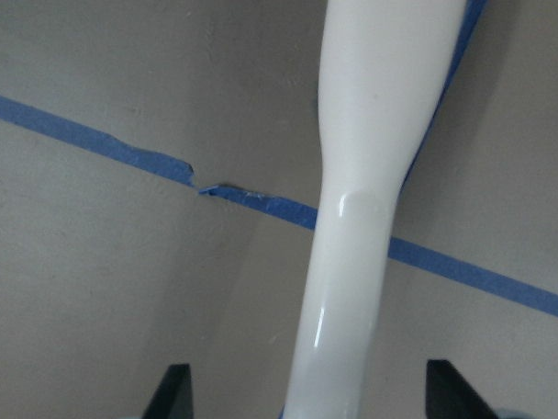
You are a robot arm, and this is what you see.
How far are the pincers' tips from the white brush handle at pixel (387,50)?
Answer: 4.5in.
